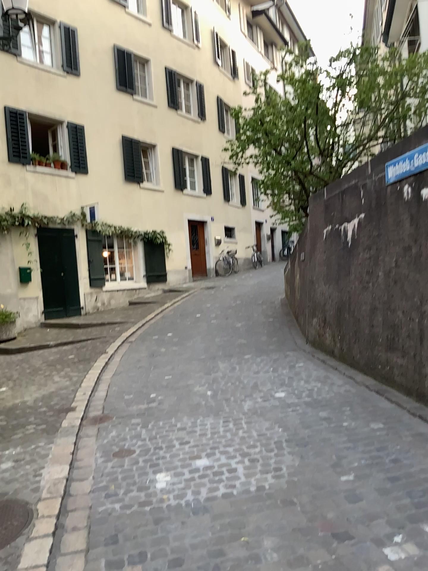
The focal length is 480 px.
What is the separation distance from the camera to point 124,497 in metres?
2.92

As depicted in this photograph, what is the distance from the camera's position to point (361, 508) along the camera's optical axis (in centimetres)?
254

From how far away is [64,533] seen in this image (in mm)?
2590

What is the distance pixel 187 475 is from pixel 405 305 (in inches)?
98.1

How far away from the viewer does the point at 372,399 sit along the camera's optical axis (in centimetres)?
425

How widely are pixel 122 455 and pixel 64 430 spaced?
2.80ft

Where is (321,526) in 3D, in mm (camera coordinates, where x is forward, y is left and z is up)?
(2416, -539, -1232)

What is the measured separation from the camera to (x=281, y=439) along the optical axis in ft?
11.7

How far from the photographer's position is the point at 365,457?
315cm

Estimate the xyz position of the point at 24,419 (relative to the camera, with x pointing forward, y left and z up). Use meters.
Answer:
(4.45, 1.78, -1.27)

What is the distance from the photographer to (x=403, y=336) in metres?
4.33

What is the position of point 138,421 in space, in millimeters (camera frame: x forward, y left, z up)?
(4250, 685, -1230)

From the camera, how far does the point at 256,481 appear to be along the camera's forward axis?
295 cm

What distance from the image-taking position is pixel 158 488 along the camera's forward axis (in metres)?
2.99
